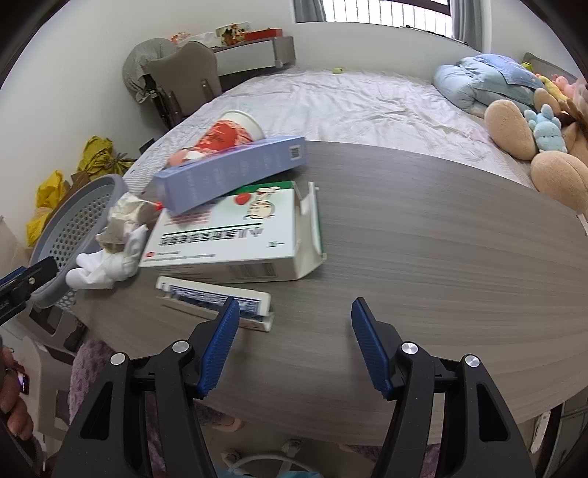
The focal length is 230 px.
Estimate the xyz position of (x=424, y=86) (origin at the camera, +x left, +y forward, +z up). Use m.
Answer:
(-0.762, 0.897, 0.966)

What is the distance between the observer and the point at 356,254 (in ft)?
0.557

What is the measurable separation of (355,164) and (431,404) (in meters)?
0.244

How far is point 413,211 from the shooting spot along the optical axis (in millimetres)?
191

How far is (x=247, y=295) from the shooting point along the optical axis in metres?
0.143

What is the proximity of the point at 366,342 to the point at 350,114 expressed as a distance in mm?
661

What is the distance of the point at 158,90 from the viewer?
0.984 metres

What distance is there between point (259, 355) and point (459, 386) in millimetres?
115

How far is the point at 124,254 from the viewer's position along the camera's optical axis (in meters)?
0.167

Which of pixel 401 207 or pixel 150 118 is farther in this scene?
pixel 150 118

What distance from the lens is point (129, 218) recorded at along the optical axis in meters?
0.180

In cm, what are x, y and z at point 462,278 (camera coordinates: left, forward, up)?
(-13.4, 14.4, -2.2)

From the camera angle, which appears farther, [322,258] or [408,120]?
[408,120]

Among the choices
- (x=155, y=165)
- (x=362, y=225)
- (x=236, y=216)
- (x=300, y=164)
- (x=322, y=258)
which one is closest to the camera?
(x=322, y=258)

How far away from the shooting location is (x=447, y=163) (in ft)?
0.776

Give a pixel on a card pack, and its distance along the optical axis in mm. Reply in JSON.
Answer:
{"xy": [213, 298], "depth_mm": 145}

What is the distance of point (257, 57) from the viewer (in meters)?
0.964

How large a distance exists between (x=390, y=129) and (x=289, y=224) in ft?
1.719
